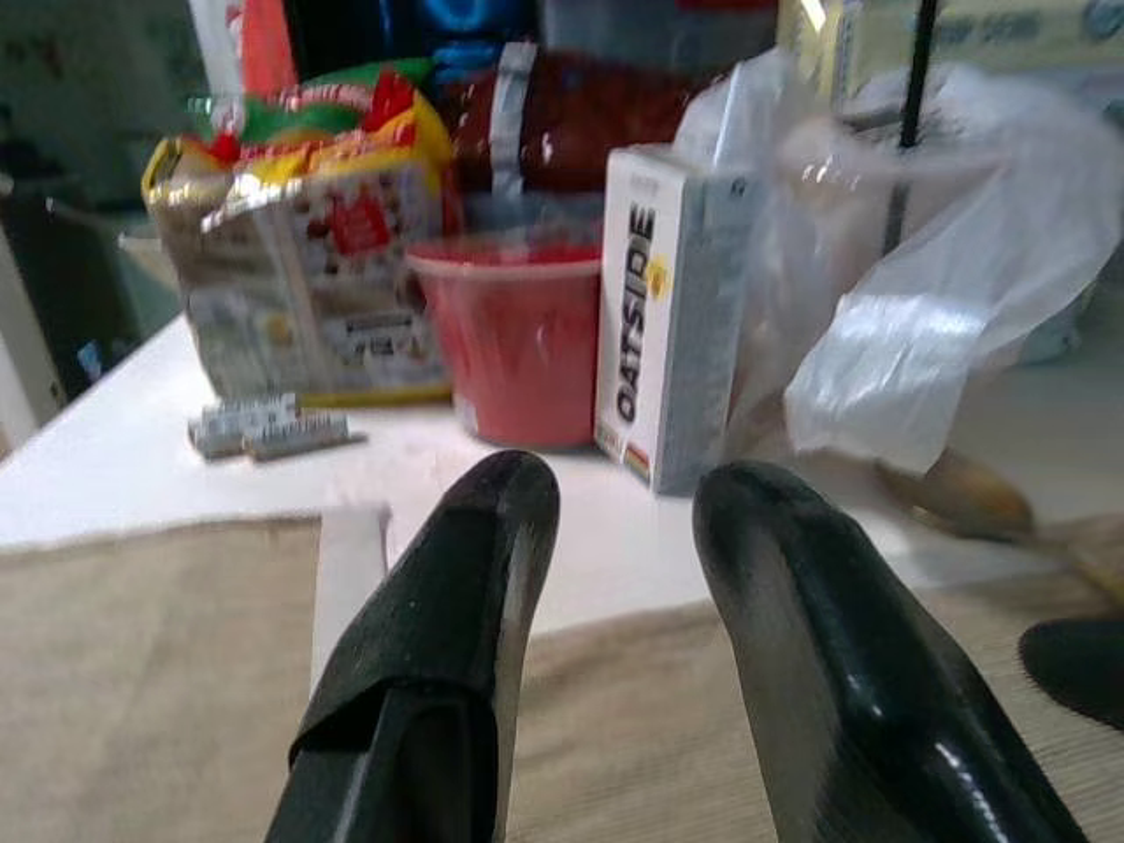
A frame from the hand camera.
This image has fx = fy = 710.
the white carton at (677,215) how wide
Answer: About 5.3 cm
